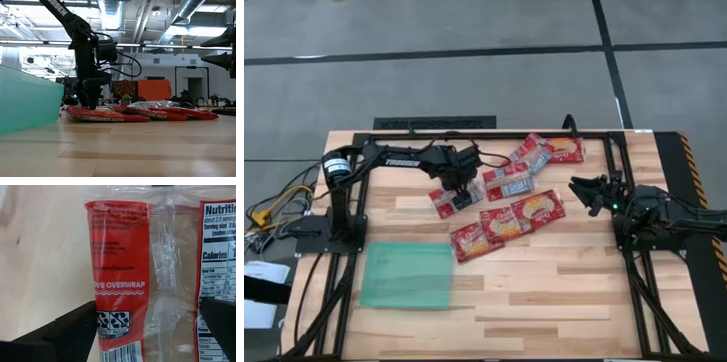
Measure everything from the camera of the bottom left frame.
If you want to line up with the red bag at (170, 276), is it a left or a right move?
right
